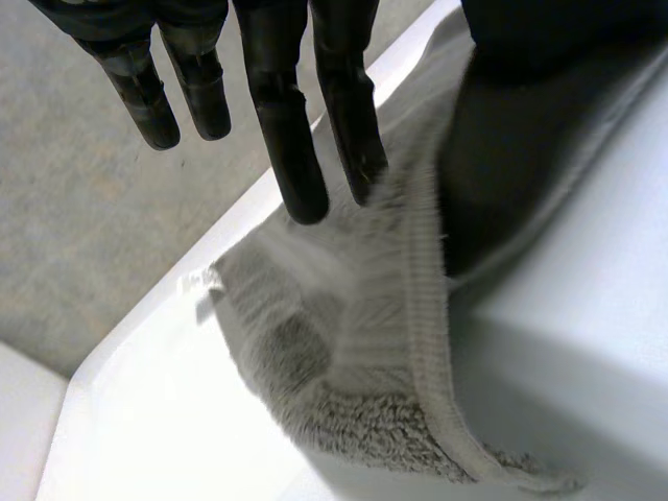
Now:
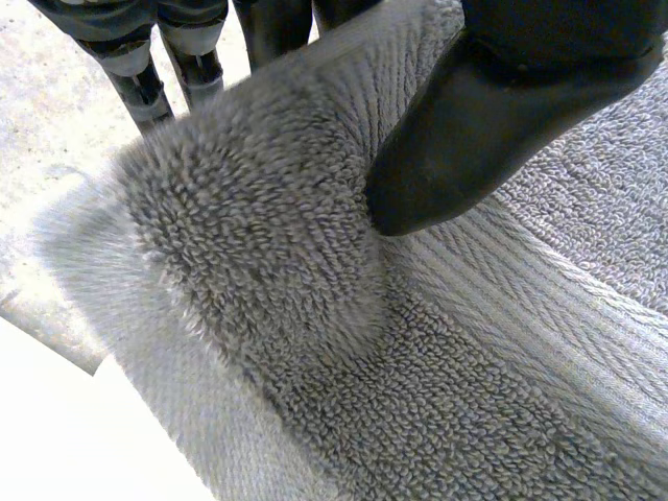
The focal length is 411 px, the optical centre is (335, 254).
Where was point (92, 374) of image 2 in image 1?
[69, 379]
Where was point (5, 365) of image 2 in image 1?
out of view
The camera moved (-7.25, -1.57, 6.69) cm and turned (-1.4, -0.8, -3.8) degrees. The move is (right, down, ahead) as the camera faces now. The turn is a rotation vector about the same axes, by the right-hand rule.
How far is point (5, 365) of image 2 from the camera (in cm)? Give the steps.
Match in image 1: out of view, so can't triangulate
Depth by eye ≈ 43.4 cm
